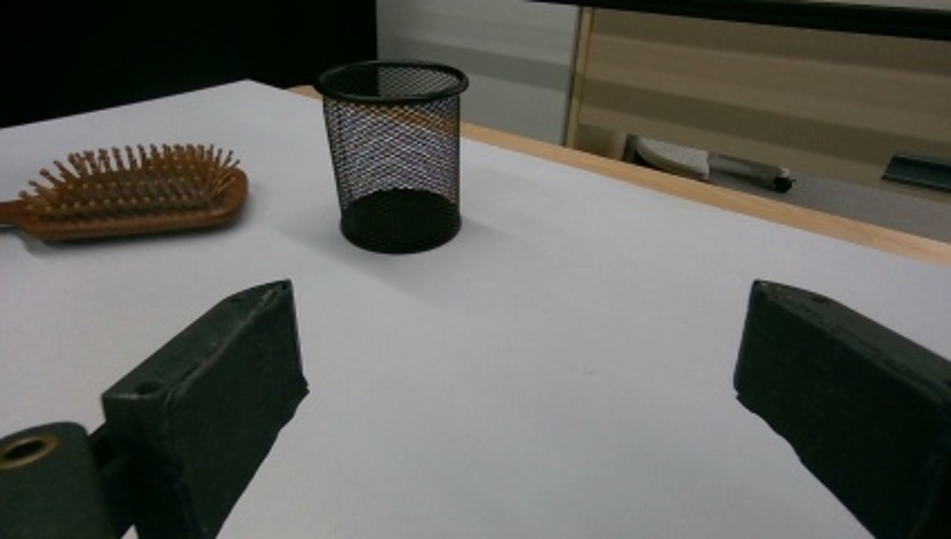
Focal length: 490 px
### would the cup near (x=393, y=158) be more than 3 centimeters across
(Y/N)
Y

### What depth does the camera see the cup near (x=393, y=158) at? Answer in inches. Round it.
around 11 inches

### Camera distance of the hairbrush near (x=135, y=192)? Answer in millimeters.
around 321 millimeters

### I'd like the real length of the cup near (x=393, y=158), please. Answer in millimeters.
around 125 millimeters

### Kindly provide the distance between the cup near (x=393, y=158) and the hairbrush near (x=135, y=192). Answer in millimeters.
around 185 millimeters

